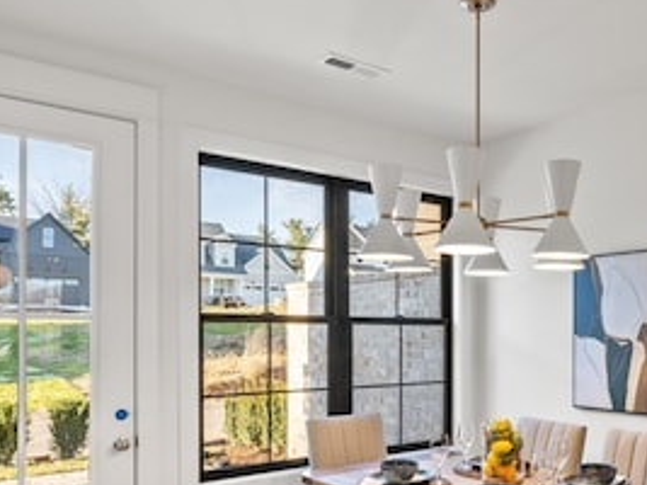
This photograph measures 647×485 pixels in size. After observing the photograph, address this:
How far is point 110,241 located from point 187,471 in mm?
1185

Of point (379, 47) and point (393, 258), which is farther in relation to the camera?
point (379, 47)

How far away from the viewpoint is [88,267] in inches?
143

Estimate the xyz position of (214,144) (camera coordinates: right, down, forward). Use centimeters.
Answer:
(-51, -48, 400)

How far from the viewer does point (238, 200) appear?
4138mm

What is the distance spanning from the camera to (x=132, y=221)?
3.74 m

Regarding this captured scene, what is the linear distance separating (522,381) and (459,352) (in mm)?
511

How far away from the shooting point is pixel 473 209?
8.53ft

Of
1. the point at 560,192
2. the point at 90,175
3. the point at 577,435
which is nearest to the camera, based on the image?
the point at 560,192

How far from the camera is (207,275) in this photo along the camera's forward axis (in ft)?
13.1

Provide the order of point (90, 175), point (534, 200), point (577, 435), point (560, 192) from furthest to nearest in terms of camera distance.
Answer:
point (534, 200), point (90, 175), point (577, 435), point (560, 192)

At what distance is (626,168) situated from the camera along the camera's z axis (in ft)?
12.3

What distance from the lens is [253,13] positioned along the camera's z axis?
323 cm

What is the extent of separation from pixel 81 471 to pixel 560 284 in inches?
106

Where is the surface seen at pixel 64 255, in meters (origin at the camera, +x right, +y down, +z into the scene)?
(-1.12, 0.09, 3.59)

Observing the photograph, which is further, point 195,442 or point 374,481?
point 195,442

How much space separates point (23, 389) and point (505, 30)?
2.61m

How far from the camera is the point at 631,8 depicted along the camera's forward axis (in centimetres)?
286

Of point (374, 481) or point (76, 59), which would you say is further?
point (76, 59)

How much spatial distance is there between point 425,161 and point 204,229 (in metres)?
1.49

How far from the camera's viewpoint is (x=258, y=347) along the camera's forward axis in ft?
13.3

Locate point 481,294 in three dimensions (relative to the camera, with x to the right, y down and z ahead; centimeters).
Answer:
(106, 35, 472)

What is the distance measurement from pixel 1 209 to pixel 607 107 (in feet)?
9.92
